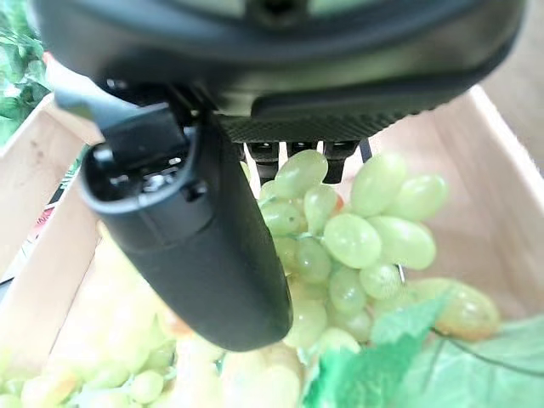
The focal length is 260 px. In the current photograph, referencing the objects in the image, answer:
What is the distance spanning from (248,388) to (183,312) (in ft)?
0.216

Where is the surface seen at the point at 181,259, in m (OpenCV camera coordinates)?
(-0.022, 0.012, 0.062)

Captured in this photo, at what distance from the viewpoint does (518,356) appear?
0.361ft

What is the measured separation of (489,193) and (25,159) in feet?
1.250

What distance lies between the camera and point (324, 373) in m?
0.099

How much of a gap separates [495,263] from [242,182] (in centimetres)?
18.5

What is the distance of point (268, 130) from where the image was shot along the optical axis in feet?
0.257

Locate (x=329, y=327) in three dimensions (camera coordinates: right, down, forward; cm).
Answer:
(2.7, 5.4, 11.9)

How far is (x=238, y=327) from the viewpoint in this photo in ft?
0.276

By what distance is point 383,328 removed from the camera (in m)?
0.118

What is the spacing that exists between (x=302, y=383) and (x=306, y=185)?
0.285 feet

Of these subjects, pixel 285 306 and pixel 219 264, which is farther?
pixel 285 306

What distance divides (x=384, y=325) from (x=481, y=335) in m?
0.046

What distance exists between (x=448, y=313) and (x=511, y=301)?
0.070m

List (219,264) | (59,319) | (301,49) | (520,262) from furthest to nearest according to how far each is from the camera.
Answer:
(59,319) > (520,262) > (219,264) > (301,49)

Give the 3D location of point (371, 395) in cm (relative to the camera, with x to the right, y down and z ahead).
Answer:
(4.0, 7.3, 10.1)

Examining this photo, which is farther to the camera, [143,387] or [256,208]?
[143,387]

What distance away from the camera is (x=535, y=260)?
0.458 feet

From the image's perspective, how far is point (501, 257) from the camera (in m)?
0.162

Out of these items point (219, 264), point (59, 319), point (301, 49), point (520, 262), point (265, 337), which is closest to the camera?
point (301, 49)

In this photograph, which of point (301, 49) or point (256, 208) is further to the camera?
point (256, 208)

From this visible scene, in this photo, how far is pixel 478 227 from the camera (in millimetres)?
176

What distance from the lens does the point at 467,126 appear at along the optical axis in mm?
175
